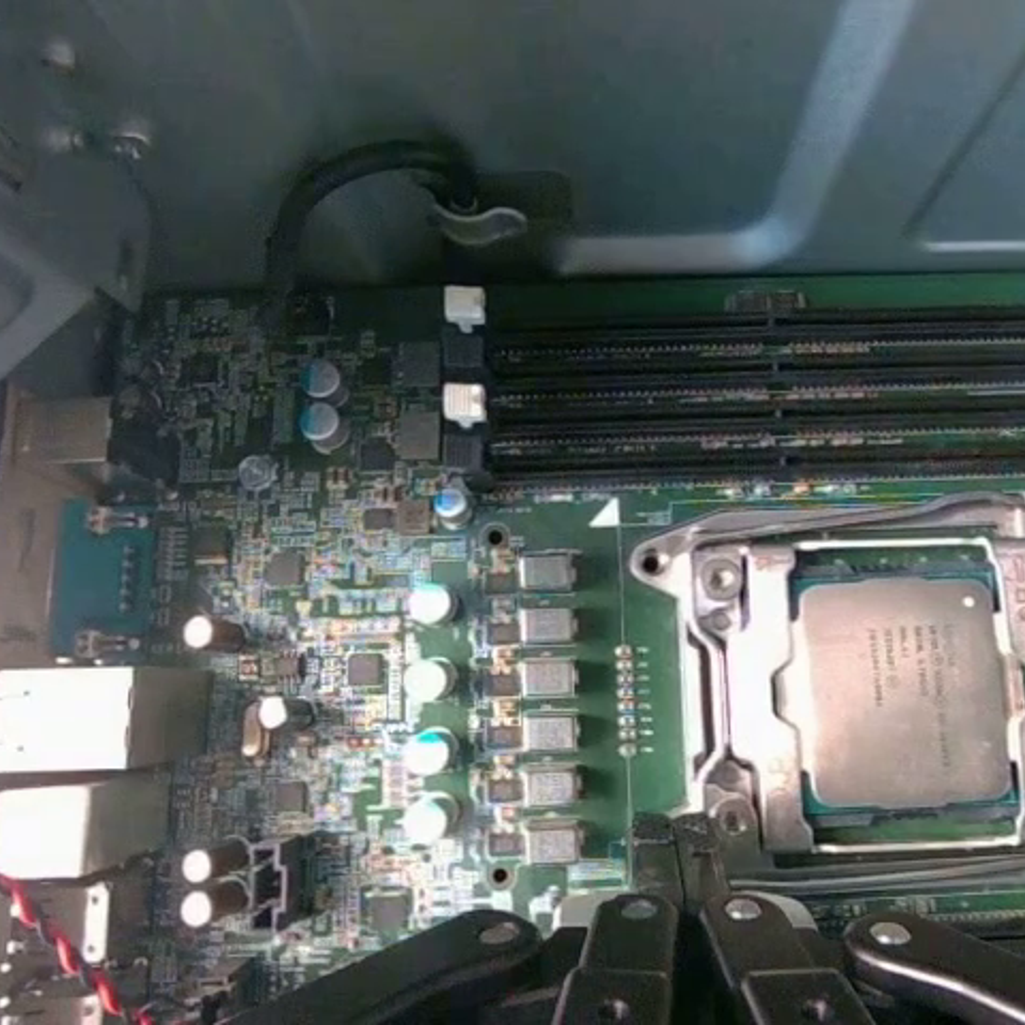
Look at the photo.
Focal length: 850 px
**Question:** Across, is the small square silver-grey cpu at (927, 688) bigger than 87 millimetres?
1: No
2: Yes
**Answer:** 1

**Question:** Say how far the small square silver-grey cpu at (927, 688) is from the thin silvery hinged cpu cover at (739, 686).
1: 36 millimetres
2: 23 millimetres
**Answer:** 1

